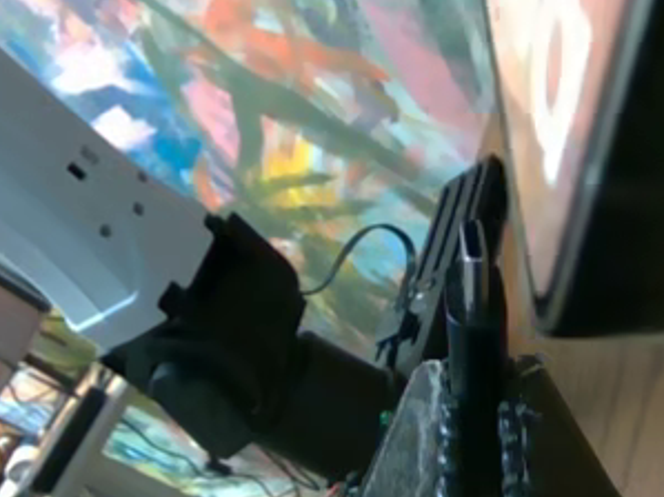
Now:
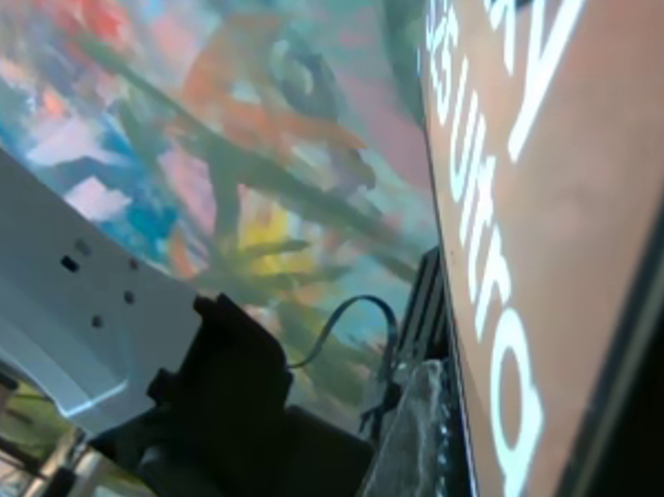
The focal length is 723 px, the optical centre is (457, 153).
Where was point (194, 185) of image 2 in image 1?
[217, 115]
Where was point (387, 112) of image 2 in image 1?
[412, 43]
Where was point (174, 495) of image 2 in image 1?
[185, 412]
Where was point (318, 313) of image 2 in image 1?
[339, 245]
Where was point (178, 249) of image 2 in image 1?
[203, 180]
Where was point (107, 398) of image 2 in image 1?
[117, 310]
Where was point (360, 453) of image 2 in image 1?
[375, 380]
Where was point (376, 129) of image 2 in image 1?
[400, 61]
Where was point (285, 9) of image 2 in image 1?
out of view
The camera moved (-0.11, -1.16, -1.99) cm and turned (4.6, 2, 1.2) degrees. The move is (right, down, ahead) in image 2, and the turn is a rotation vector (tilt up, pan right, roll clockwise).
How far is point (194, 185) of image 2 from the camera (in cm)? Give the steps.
In image 1: (217, 115)
Lens distortion: small
Corrected for the turn = (217, 115) rotated by (-4.6, -2, -1.2) degrees = (189, 178)
Shift in y = 178 − 185 = -7 px, too small to triangulate
Depth ≈ 120.5 cm
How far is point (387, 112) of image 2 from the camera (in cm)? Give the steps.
In image 1: (412, 43)
Lens distortion: small
Corrected for the turn = (412, 43) rotated by (-4.6, -2, -1.2) degrees = (385, 103)
Shift in y = 103 − 112 = -9 px, too small to triangulate
Depth ≈ 99.6 cm
